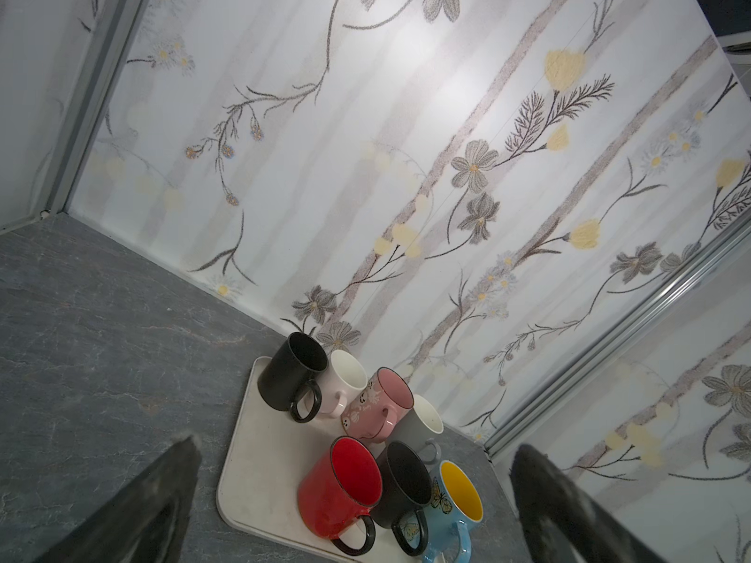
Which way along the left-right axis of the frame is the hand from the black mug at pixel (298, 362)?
Right.
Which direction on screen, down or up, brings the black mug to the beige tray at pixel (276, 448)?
Down.
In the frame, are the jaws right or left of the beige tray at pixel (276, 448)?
Right.
